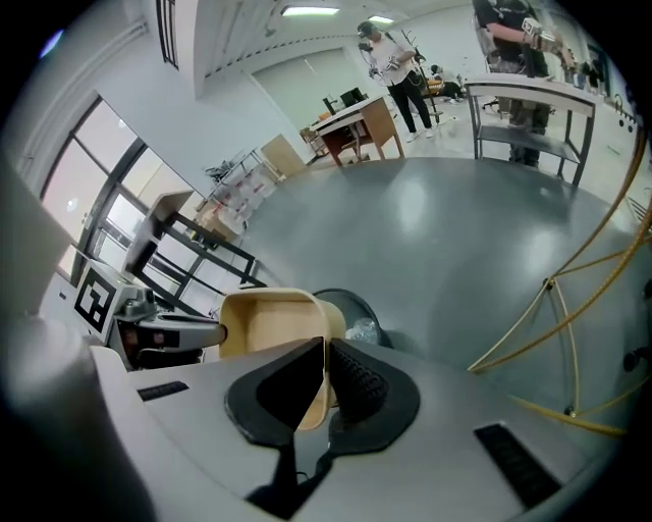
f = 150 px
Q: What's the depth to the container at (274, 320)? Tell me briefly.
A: The container at (274, 320) sits 0.5ft from the camera.
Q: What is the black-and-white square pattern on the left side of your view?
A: It looks like a printed square visual marker, of the kind used for tracking.
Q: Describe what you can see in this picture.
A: My black gripper fingers are in front of a tan plastic bin in a large room with a shiny grey floor, where people stand near tables in the background.
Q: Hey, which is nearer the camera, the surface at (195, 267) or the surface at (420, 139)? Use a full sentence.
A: The nearer to the camera, of the surface at (195, 267) and the surface at (420, 139), is the surface at (420, 139).
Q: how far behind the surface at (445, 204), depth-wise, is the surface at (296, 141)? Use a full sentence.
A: Relative to the surface at (445, 204), the surface at (296, 141) is further back by 7.5ft.
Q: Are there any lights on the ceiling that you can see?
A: Yes, there are.
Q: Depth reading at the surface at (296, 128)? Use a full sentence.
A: In camera coordinates, the surface at (296, 128) has a depth of 9.1ft.
